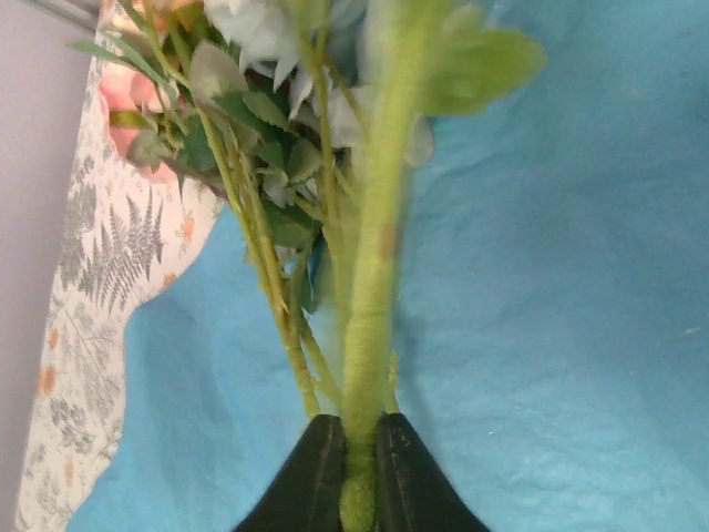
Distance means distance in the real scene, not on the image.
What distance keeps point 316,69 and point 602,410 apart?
15.0 centimetres

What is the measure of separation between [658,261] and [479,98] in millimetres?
74

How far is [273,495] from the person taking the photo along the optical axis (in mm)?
62

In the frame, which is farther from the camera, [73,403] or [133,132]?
[73,403]

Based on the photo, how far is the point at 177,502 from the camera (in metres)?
0.25

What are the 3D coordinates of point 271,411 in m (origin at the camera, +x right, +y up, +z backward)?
(-0.041, -0.072, -0.235)

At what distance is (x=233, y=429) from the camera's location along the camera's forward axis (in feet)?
0.83

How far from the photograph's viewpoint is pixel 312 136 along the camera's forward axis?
7.66 inches

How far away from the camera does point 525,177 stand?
0.17m

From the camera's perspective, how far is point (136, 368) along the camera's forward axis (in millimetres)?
280

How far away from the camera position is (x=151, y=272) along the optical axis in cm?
34.7

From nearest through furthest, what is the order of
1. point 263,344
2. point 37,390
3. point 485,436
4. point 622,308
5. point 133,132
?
point 622,308
point 485,436
point 263,344
point 133,132
point 37,390

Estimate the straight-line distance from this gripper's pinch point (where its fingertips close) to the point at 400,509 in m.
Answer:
0.04

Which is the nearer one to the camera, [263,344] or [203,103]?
[203,103]

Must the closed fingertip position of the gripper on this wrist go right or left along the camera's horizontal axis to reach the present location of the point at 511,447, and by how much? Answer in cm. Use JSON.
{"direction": "right", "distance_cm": 4.9}

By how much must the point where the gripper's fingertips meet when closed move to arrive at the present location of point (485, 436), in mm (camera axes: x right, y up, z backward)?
(43, -24, -67)

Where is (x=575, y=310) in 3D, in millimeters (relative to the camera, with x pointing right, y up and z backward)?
(70, -14, -149)

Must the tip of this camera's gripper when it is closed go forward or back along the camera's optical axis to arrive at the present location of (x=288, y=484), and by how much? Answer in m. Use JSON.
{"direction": "back", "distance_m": 0.030}

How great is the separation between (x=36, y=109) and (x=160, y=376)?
1.342 ft

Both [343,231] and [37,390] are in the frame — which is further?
[37,390]

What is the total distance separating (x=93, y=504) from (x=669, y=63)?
40.6cm

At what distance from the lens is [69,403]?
408mm

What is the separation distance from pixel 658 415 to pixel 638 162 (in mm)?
74

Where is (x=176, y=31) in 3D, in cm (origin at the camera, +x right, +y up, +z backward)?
(-7.0, 9.2, -18.6)

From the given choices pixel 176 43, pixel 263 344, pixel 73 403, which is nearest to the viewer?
pixel 176 43

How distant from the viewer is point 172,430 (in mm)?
259

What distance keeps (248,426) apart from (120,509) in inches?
4.92
